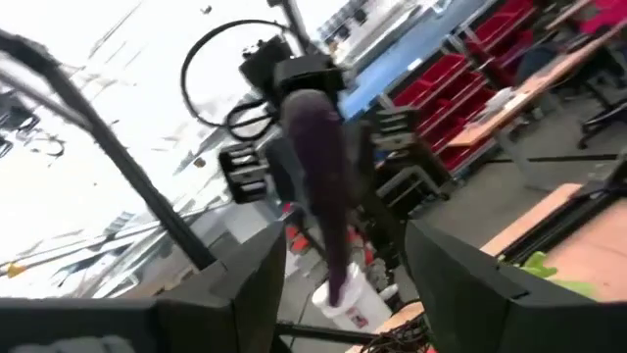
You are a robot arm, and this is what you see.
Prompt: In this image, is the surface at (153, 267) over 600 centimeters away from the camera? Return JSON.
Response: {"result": false}

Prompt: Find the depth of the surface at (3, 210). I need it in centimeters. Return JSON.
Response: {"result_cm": 266.3}

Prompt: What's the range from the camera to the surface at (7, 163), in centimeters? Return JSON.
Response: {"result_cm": 236.5}

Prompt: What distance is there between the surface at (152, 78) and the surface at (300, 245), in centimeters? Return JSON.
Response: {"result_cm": 215.1}

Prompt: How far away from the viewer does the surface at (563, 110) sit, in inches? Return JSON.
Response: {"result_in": 121.6}

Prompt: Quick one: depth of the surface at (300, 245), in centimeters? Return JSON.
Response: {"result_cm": 271.0}

